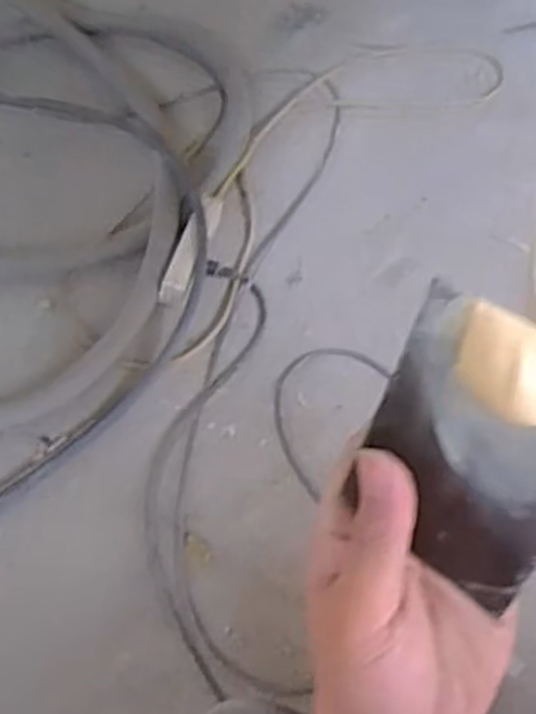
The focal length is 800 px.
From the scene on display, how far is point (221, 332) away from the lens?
1.02 m

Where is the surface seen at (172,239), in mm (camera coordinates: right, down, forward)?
(-120, -148, 1056)

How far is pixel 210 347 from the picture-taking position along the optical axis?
1014 millimetres

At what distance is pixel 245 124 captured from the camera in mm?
1197

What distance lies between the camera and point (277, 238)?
3.594 ft

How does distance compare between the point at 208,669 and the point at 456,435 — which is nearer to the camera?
the point at 456,435

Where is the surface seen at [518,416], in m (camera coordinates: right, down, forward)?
(0.070, 0.017, 0.219)

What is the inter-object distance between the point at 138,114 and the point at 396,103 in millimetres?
378

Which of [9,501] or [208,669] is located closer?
[208,669]

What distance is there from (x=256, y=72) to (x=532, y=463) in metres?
1.12

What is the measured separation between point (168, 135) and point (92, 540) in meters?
0.59

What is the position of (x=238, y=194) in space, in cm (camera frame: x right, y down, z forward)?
(-3.8, -22.2, 113.3)

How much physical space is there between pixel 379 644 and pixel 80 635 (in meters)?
0.67

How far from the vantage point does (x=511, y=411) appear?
21.8 cm

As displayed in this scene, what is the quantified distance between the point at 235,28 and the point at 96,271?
1.622ft

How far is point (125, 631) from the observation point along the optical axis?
2.804 feet

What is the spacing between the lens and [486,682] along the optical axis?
0.29 m

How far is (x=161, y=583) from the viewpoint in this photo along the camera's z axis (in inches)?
34.50

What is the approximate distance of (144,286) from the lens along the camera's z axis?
3.409 feet

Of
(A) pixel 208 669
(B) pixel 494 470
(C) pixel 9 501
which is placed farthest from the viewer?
(C) pixel 9 501

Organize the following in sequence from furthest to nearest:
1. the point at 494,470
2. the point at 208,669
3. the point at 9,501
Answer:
the point at 9,501, the point at 208,669, the point at 494,470

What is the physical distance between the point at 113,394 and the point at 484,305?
2.711 ft
